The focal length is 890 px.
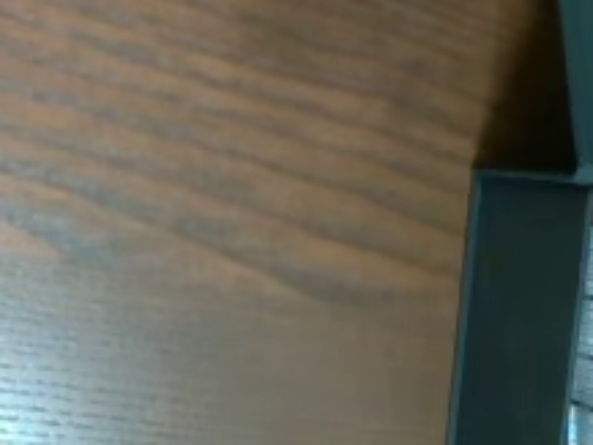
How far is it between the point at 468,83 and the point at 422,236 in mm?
55

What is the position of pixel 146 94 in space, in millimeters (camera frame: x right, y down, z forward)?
(-44, -38, 289)

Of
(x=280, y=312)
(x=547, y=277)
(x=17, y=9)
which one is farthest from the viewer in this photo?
(x=280, y=312)

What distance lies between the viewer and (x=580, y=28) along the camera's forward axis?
242 millimetres

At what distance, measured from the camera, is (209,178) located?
0.29 metres

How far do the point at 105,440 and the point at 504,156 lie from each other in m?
0.16

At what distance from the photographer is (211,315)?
0.978ft

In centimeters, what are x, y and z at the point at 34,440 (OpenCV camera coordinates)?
(-8.0, 6.9, 29.3)

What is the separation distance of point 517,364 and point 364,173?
0.08m

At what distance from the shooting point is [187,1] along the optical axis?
28.8cm

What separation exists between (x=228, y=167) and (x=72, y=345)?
73 mm

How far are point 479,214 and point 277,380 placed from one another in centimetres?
8.9

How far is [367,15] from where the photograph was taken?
297mm

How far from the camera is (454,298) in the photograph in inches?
12.24

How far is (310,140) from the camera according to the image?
0.30 metres

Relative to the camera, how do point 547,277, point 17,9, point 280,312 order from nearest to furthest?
point 547,277, point 17,9, point 280,312

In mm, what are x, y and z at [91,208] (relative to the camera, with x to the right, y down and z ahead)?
(-60, -3, 289)

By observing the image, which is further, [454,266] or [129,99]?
[454,266]

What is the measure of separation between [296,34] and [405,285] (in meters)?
0.09

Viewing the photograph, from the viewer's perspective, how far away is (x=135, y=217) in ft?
0.96

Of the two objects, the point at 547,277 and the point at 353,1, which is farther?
the point at 353,1

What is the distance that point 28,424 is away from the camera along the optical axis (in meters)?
0.29
